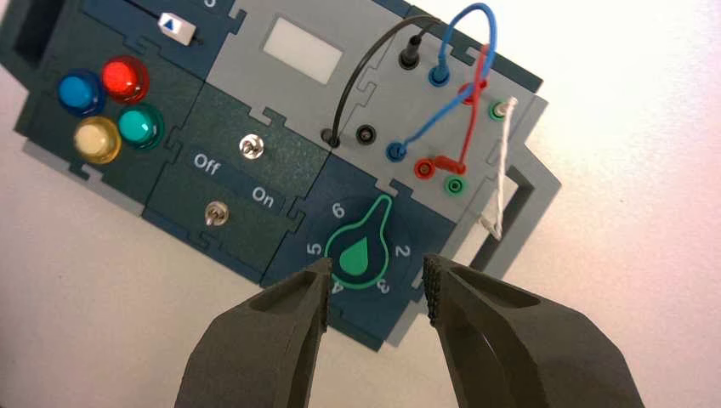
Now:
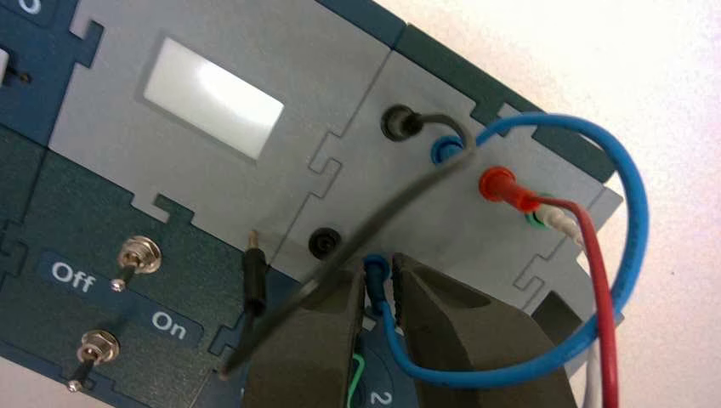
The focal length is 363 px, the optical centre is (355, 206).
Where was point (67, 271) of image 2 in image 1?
[204, 160]
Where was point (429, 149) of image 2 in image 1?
[427, 74]
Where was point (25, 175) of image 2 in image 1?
[189, 98]
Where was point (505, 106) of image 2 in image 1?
[470, 48]
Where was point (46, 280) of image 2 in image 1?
[190, 167]
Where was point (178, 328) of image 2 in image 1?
[269, 199]
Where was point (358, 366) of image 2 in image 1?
[387, 223]
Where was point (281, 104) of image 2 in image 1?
[340, 52]
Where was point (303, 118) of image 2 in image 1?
[354, 59]
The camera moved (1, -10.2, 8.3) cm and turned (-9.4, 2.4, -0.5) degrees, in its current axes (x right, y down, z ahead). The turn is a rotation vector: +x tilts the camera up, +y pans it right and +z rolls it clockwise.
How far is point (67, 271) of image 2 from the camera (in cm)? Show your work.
In image 1: (204, 160)
Lens distortion: small
Corrected for the turn = (204, 160) rotated by (9.4, -2.4, 0.5) degrees = (181, 95)
Shift in y = 95 - 271 = -176 px
Pixels from centre = 95 - 206 = -111 px
Depth = (focal length * move down - pixels from centre * move ahead) / shift = (363 * (-10.2) - (-111) * 8.3) / (-176) = (-3702.6 - (-921.3)) / (-176) = -2781.3 / (-176) = 15.8 cm
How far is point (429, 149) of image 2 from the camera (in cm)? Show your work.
In image 1: (427, 74)
Lens distortion: small
Corrected for the turn = (427, 74) rotated by (9.4, -2.4, 0.5) degrees = (418, 4)
Shift in y = 4 - 149 = -145 px
Pixels from centre = 4 - 206 = -202 px
Depth = (focal length * move down - pixels from centre * move ahead) / shift = (363 * (-10.2) - (-202) * 8.3) / (-145) = (-3702.6 - (-1676.6)) / (-145) = -2026 / (-145) = 14.0 cm
